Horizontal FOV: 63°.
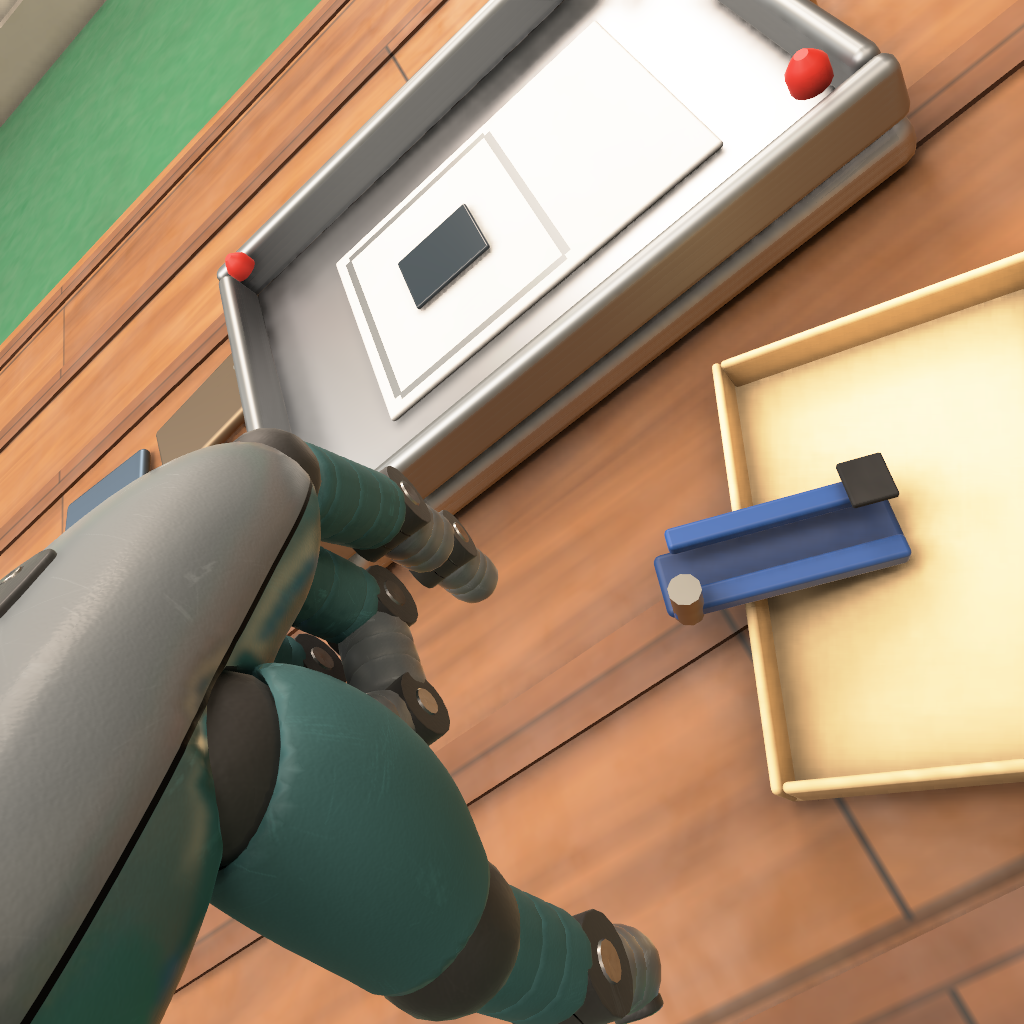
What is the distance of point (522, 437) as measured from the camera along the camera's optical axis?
415 millimetres

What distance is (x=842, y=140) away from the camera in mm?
345

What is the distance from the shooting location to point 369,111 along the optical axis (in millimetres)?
679

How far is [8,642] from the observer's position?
86 mm

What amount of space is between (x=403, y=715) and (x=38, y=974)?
9.5 cm

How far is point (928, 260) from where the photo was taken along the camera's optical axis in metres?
0.349

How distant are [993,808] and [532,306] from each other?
30.1cm

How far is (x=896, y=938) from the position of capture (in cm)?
26.6

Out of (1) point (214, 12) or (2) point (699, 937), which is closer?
(2) point (699, 937)

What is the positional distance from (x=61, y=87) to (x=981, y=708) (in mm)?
2268

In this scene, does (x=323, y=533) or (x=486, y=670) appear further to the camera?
(x=486, y=670)

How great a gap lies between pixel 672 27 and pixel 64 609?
18.97 inches

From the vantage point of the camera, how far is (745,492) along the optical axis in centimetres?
34.2

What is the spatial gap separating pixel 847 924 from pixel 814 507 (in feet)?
0.458

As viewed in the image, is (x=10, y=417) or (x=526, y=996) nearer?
(x=526, y=996)

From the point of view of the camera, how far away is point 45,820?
0.071 meters

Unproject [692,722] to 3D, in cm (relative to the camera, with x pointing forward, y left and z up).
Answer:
(33.1, -7.1, -8.3)

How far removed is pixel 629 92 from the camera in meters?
0.453

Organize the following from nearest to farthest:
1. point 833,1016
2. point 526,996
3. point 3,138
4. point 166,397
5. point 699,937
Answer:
point 526,996, point 833,1016, point 699,937, point 166,397, point 3,138

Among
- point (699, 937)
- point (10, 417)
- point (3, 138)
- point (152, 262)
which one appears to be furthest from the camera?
point (3, 138)

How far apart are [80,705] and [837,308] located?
0.355 m

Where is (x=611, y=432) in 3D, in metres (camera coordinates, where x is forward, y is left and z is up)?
(0.410, -0.049, 0.039)

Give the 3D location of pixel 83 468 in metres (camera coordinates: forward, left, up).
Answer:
(0.719, 0.368, 0.037)
